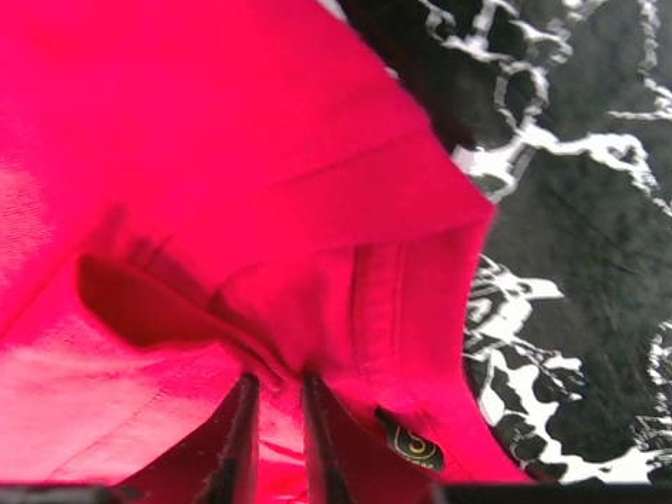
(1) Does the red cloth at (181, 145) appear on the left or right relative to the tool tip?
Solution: left
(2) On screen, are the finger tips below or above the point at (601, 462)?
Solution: above
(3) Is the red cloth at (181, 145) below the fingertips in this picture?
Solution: no
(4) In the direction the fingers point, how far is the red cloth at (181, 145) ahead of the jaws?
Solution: 0.013 metres
